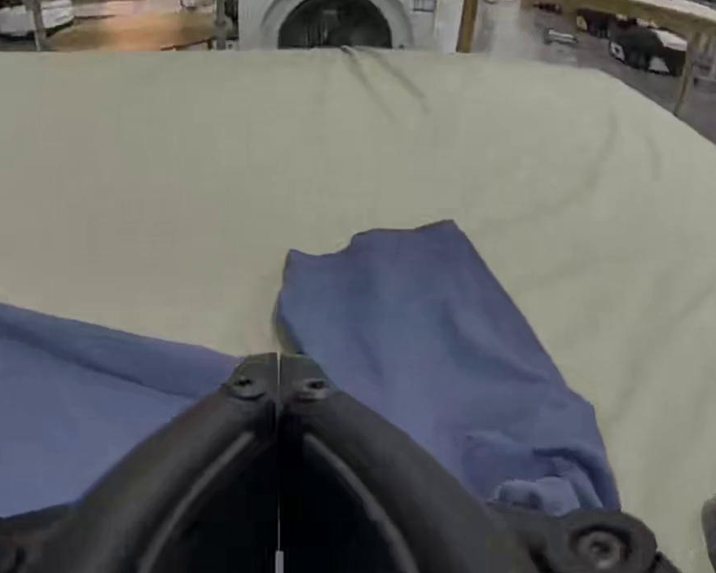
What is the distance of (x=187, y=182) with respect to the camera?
0.435m

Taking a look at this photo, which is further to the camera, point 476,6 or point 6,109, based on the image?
point 476,6

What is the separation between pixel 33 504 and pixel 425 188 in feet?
1.385

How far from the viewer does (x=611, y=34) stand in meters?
3.484

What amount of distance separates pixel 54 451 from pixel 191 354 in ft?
0.340

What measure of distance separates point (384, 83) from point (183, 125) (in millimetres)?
340

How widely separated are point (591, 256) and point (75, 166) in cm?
54.1

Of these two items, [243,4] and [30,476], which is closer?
[30,476]

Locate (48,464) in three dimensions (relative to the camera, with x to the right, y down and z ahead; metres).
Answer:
(-0.160, 0.110, 0.211)

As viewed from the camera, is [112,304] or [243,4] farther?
[243,4]

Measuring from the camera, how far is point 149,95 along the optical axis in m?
0.603

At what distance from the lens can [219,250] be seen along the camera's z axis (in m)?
0.368

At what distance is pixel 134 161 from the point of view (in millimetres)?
452

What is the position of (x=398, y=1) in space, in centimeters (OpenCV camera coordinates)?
(14.2, -78.9, 113.6)

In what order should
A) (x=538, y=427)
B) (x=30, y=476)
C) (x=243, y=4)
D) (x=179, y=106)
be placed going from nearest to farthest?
(x=30, y=476), (x=538, y=427), (x=179, y=106), (x=243, y=4)

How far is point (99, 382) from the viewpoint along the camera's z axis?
254 mm

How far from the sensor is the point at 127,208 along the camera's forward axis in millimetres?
392

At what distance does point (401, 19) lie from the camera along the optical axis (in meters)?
1.178

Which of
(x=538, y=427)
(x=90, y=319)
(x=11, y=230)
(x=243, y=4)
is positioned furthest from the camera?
(x=243, y=4)

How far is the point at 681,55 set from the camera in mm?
3088

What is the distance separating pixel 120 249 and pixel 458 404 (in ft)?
0.925

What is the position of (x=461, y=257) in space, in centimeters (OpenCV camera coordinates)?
(8.1, -2.0, 35.9)

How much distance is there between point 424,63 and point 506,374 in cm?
70.7
